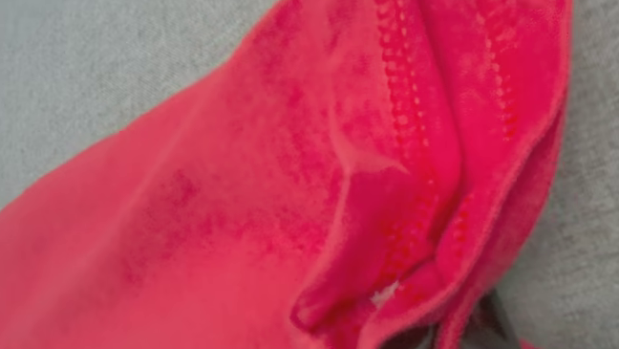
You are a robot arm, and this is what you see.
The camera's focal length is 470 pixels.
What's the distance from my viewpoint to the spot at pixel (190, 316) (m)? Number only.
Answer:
0.137
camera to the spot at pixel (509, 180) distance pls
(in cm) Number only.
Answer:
7.7
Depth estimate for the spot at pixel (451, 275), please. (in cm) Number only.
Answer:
8.1
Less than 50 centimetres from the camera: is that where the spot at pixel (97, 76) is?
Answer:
Yes.
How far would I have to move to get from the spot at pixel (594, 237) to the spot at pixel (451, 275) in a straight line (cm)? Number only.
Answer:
2.7
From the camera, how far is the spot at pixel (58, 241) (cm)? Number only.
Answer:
19.1
